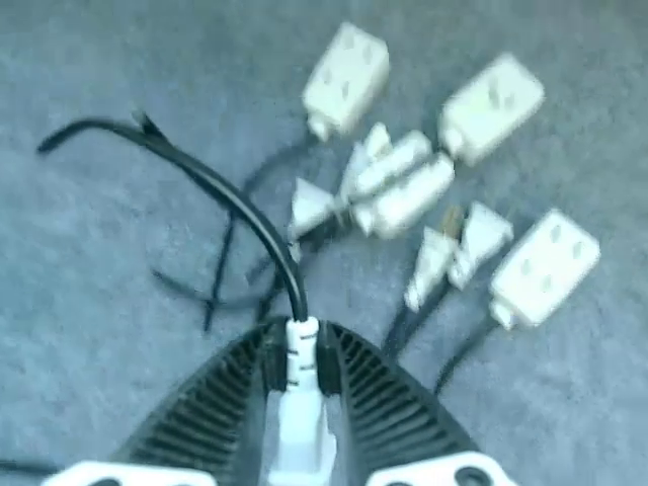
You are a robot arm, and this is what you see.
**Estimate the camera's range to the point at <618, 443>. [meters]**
0.229

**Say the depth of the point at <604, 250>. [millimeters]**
242

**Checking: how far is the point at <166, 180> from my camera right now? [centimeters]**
27.9

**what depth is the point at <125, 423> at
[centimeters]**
26.7

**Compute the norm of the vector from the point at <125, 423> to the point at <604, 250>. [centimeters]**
28.4

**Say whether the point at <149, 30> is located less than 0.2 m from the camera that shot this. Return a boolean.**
false

